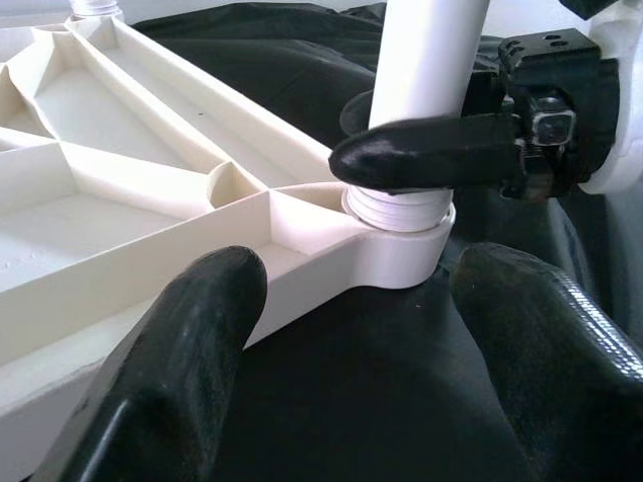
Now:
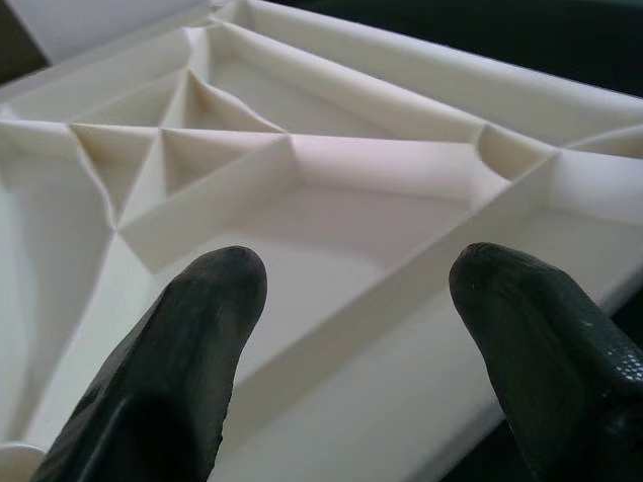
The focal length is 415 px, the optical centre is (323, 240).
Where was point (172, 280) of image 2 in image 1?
on the gripper
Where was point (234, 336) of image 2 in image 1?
on the gripper
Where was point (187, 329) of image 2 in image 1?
on the gripper
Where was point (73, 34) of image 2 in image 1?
out of view
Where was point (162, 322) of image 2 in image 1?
on the gripper
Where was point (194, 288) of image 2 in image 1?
on the gripper
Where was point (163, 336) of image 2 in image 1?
on the gripper
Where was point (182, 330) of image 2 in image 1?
on the gripper
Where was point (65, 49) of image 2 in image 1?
out of view
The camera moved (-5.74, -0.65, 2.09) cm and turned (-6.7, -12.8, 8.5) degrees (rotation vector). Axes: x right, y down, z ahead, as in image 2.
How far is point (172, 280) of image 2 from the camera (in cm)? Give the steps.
In image 1: it moves with the camera, so can't triangulate
Depth ≈ 7.7 cm
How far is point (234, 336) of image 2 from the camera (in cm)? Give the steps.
In image 1: it moves with the camera, so can't triangulate
Depth ≈ 7.6 cm
